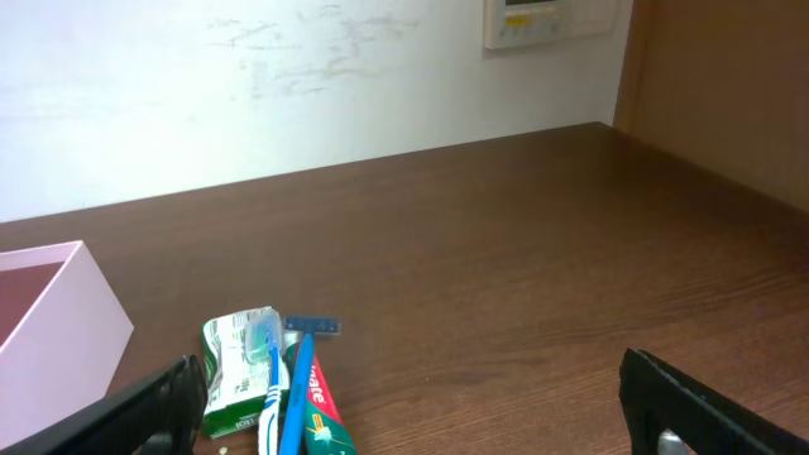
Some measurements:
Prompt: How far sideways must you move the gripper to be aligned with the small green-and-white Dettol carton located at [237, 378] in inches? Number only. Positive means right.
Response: -4.3

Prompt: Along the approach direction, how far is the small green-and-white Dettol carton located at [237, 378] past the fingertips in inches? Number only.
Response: 5.1

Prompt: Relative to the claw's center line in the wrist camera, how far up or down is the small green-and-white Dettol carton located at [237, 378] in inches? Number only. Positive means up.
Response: -5.1

